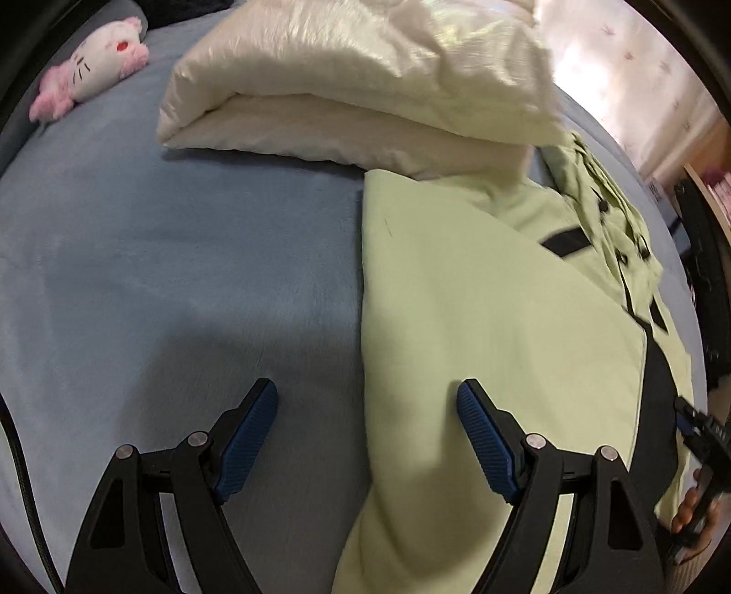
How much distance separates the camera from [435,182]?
0.528ft

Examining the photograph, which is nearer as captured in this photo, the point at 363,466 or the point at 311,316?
the point at 363,466

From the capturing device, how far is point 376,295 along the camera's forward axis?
0.410ft

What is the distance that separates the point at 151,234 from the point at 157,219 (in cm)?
1.1

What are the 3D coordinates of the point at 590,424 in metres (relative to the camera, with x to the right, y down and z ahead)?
(0.142, 0.073, 0.122)

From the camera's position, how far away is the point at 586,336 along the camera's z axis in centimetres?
14.4

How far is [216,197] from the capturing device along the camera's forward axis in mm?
143

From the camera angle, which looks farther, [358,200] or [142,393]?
[358,200]

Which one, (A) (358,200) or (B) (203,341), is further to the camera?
(A) (358,200)

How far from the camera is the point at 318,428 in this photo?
4.28 inches

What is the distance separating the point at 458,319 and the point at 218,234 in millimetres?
132

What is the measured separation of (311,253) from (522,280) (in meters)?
0.120

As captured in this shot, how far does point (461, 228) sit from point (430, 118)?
0.065 meters

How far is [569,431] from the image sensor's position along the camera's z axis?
0.384ft

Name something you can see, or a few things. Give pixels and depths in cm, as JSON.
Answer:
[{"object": "folded cream quilt", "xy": [366, 92], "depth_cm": 10.7}, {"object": "light green jacket", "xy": [480, 297], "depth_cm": 13.3}, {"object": "blue bed", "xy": [183, 274], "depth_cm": 12.0}]

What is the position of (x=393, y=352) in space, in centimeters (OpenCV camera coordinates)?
(1.2, 1.8, 11.5)

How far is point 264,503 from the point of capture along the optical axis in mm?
90

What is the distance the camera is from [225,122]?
0.131 m
